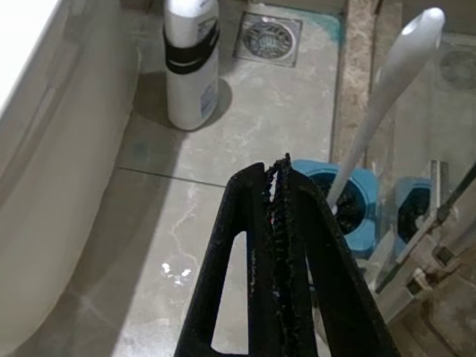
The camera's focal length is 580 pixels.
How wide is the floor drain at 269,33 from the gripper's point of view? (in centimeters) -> 9.6 cm
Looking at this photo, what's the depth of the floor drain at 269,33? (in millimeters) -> 963 mm
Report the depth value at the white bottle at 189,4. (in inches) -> 26.3 in
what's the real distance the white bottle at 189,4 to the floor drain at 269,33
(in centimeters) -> 32.4 cm
